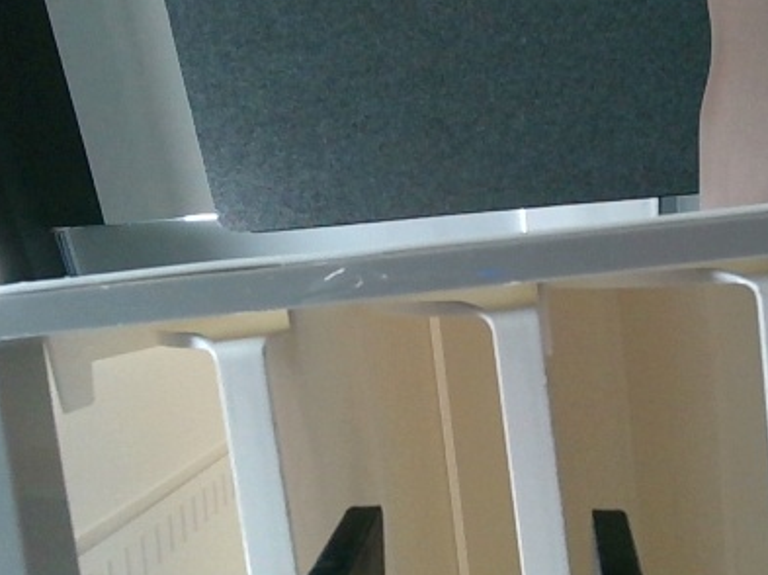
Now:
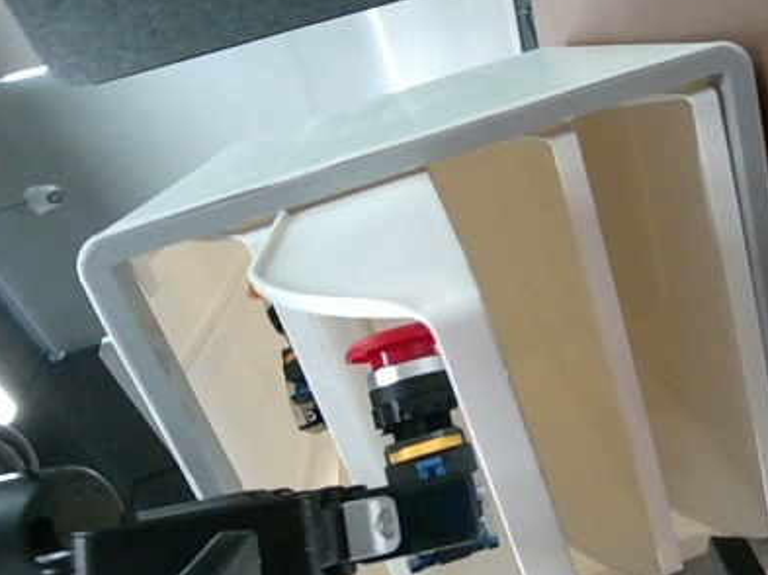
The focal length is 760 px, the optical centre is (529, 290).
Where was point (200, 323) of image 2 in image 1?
[158, 474]
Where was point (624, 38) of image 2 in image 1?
out of view
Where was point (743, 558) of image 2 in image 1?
on the gripper
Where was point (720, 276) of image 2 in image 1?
out of view
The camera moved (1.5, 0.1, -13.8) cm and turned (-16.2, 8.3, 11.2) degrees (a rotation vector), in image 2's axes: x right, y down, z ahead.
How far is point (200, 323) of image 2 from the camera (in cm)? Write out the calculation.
Same point in image 1: (158, 474)
Lens distortion: small
Without the rotation = (158, 474) rotated by (16.2, -8.3, -11.2) degrees = (55, 344)
Parallax in x = 55 - 200 = -145 px
Pixels from centre = 55 - 529 = -474 px
Depth = (focal length × move right - pixels from centre × move ahead) / parallax = (760 × 1.5 - (-474) × (-13.8)) / (-145) = (1140 - 6541.2) / (-145) = -5401.2 / (-145) = 37.2 cm
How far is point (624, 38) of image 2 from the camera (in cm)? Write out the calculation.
Same point in image 1: out of view, so can't triangulate
Depth ≈ 49.7 cm
